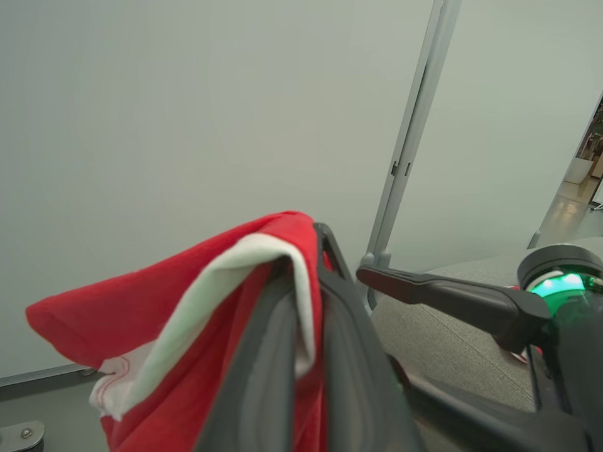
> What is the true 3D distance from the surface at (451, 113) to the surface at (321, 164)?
394 millimeters
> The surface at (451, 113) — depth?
771 millimeters
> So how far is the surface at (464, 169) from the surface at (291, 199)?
573 millimeters
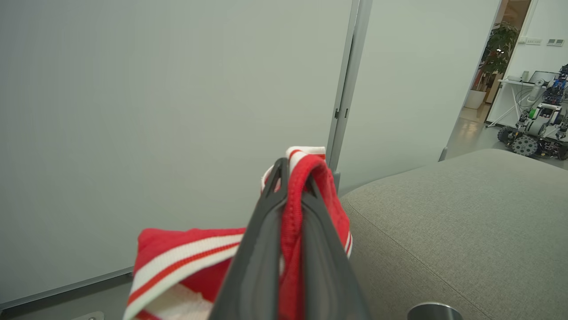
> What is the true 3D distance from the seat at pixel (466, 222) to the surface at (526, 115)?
3042 millimeters
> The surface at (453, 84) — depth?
1108 millimeters
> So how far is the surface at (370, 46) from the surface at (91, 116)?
790 millimeters
